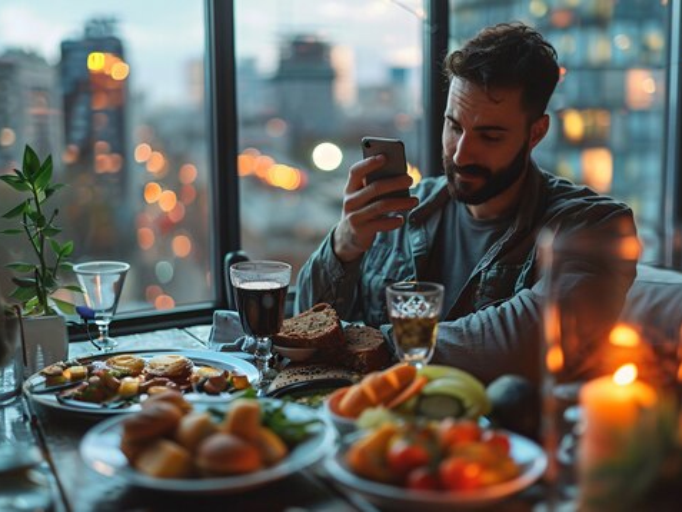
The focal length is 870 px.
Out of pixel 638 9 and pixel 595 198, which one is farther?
pixel 638 9

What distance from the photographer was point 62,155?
7.42ft

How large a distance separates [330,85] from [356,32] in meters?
0.18

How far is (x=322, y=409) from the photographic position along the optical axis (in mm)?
1349

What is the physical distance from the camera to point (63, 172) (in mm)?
2283

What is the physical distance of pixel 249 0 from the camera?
7.92ft

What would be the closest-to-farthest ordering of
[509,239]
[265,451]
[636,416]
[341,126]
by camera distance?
1. [636,416]
2. [265,451]
3. [509,239]
4. [341,126]

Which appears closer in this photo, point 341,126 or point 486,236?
point 486,236

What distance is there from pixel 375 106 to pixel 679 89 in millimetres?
1096

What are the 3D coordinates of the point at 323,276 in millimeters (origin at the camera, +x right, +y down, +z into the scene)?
(-41, 49, 2062)

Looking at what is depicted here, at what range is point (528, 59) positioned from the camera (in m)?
2.01

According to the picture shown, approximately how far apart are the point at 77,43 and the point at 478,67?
3.38 feet

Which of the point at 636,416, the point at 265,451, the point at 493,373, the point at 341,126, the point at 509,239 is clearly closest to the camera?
the point at 636,416

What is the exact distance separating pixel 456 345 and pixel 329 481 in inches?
21.9

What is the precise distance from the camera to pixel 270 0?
245 centimetres

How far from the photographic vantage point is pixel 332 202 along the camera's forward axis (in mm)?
2744

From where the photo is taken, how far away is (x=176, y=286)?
248cm

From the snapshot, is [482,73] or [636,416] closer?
[636,416]

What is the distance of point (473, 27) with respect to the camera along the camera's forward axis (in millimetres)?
2728

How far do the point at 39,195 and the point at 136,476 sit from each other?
108 cm

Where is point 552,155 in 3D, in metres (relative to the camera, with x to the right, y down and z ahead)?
(0.74, -0.35, 3.09)

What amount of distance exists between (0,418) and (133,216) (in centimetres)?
105

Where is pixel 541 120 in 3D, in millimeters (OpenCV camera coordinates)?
(479, -323, 2100)
